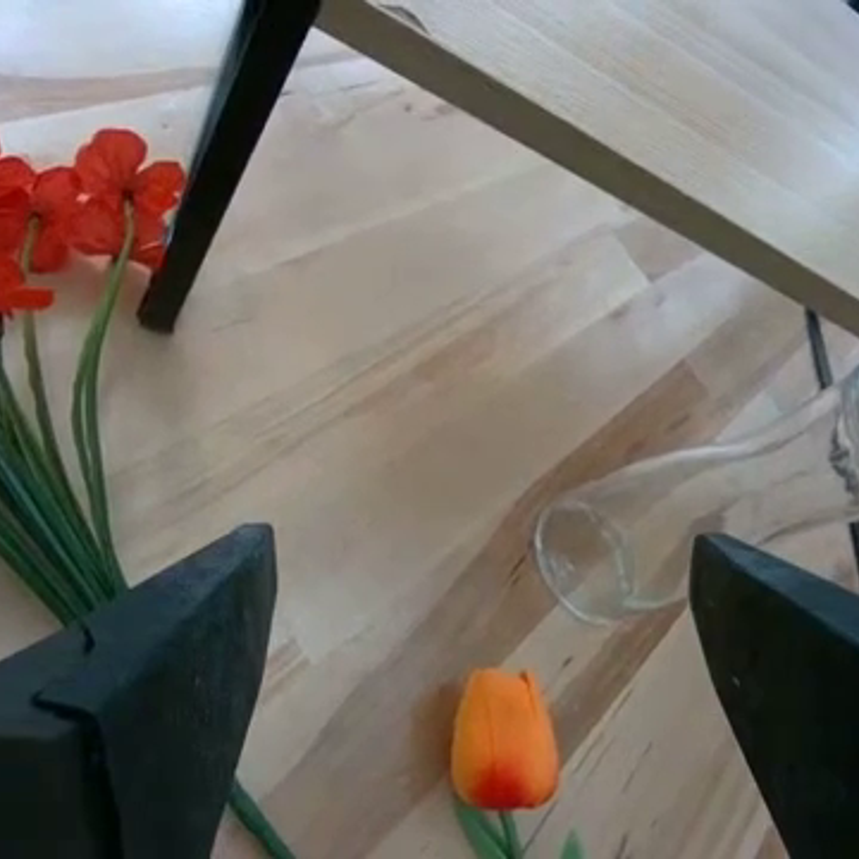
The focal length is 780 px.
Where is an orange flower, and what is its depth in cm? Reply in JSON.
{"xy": [502, 731], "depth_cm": 25.1}
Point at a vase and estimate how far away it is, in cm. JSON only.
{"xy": [853, 461], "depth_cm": 23.9}
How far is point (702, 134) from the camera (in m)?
0.22
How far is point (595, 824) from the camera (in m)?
0.29
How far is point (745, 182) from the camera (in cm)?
22.3
